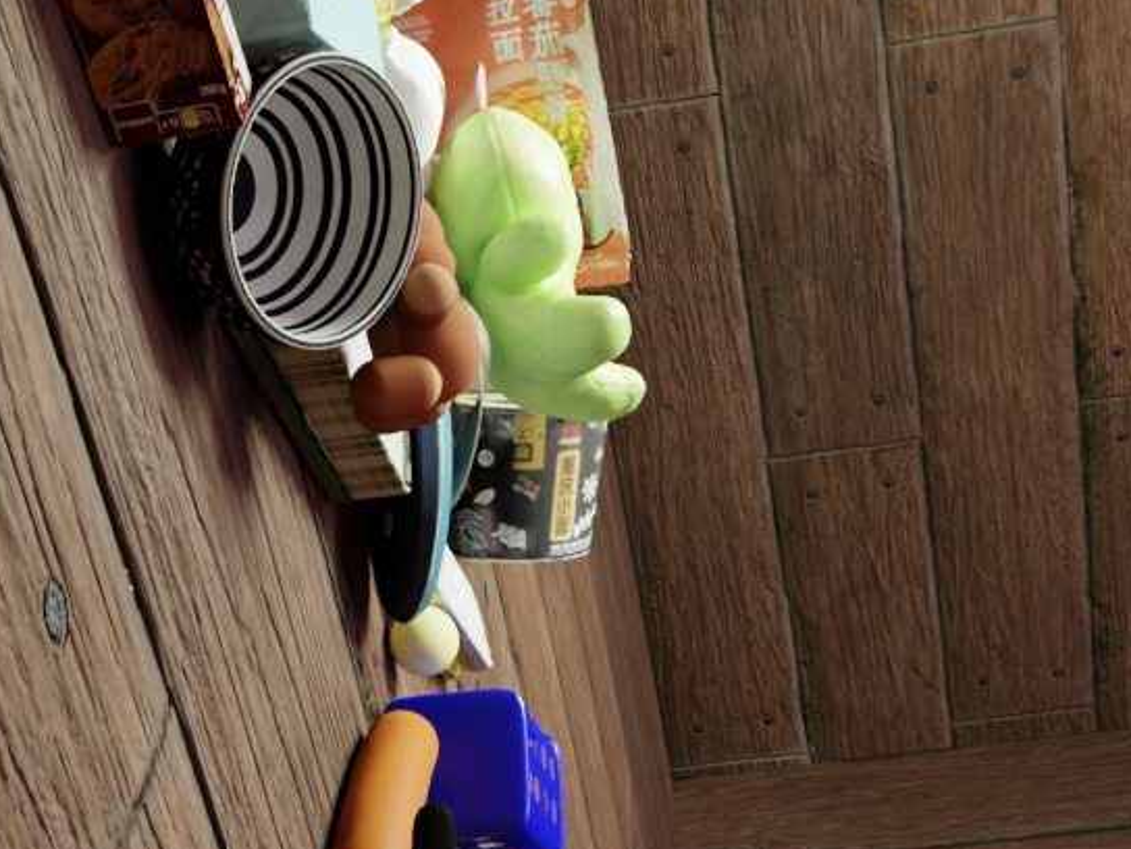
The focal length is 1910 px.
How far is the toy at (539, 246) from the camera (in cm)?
113.6
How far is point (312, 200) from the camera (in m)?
0.75
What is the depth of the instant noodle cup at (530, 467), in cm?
133.1
